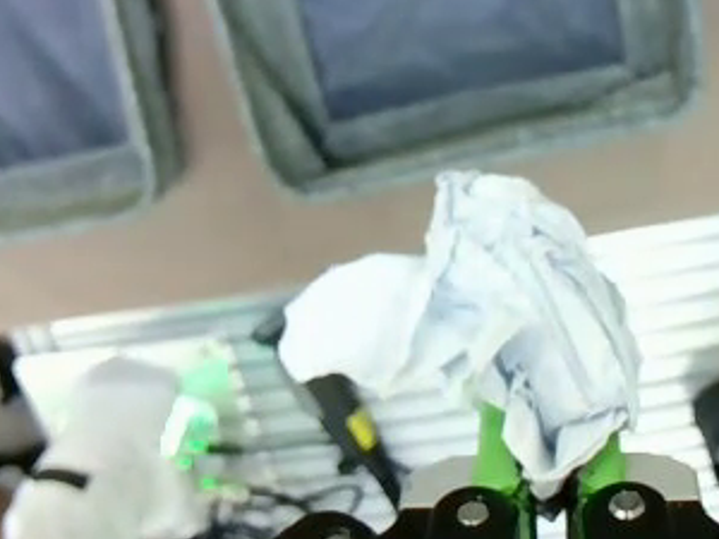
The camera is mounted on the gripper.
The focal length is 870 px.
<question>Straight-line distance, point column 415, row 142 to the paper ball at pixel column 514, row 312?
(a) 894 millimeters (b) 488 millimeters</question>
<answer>(b) 488 millimeters</answer>
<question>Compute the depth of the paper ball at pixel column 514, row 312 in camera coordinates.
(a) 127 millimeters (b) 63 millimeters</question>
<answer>(a) 127 millimeters</answer>
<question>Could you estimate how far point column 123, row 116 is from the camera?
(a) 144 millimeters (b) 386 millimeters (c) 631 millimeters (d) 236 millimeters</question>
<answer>(c) 631 millimeters</answer>
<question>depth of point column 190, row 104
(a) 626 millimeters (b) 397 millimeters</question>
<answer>(a) 626 millimeters</answer>
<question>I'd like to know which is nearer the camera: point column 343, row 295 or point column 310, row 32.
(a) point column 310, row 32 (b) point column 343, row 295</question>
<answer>(b) point column 343, row 295</answer>
